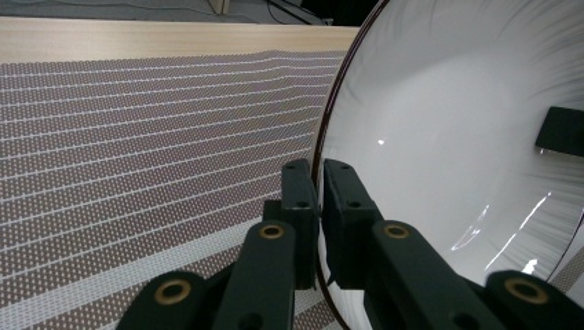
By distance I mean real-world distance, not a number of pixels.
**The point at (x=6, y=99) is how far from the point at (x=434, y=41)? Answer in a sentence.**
The point at (x=6, y=99) lies at a distance from the point at (x=434, y=41) of about 238 mm.

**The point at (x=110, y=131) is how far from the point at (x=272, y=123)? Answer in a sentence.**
The point at (x=110, y=131) lies at a distance from the point at (x=272, y=123) of about 109 mm.

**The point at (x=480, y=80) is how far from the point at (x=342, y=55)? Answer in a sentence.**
The point at (x=480, y=80) lies at a distance from the point at (x=342, y=55) of about 187 mm.

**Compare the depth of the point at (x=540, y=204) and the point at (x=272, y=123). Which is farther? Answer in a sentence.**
Between the point at (x=272, y=123) and the point at (x=540, y=204), the one that lies farther from the camera is the point at (x=272, y=123).

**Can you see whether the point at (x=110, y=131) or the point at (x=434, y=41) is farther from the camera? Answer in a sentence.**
Of the point at (x=110, y=131) and the point at (x=434, y=41), the more distant from the viewpoint is the point at (x=110, y=131).

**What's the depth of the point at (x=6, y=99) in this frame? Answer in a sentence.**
The point at (x=6, y=99) appears at a camera distance of 173 mm.

